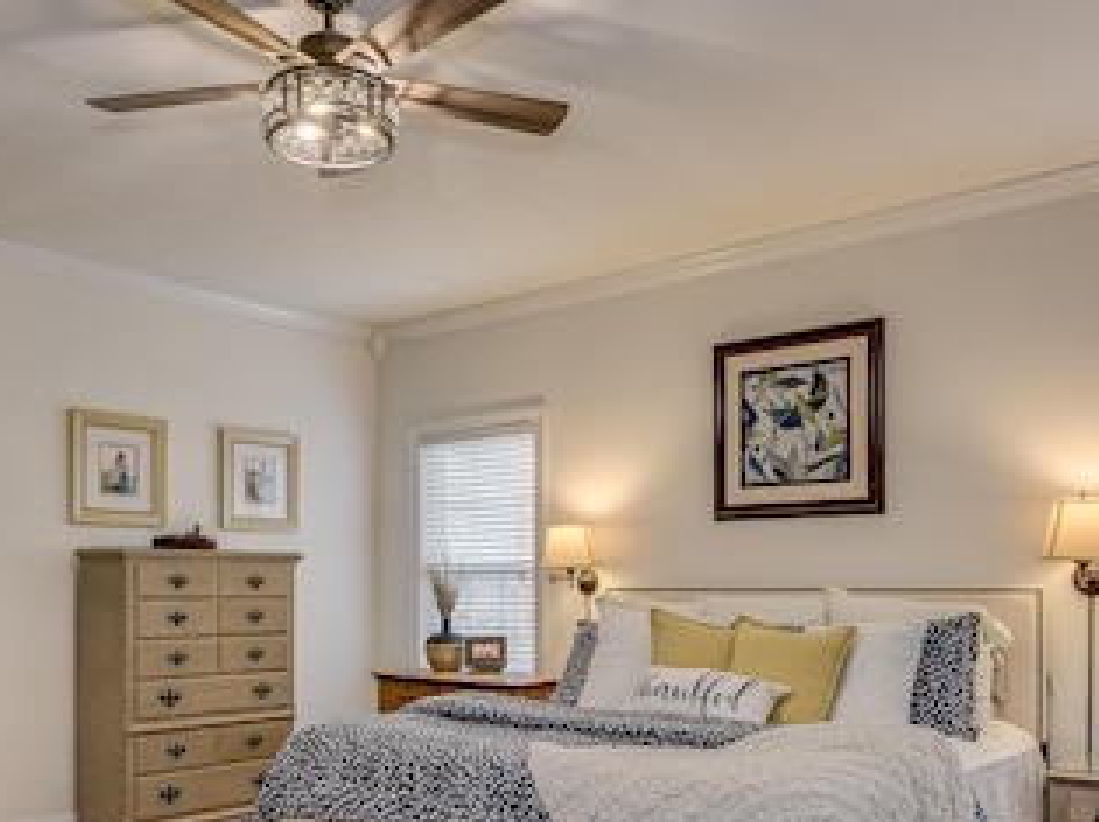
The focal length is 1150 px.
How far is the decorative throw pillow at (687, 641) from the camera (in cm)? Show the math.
Edges: (650, 638), (734, 638)
Physical size ≈ 32.8 cm
Size in pixels = 734 - 650 = 84 px
Distance = focal length × physical size / size in pixels = 1150 × 32.8 / 84 = 449.0 cm
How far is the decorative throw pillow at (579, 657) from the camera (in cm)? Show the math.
Edges: (591, 619), (566, 705)
Physical size ≈ 37.6 cm
Size in pixels = √((591 - 566)² + (705 - 619)²) = 90 px
Distance = focal length × physical size / size in pixels = 1150 × 37.6 / 90 = 480.4 cm
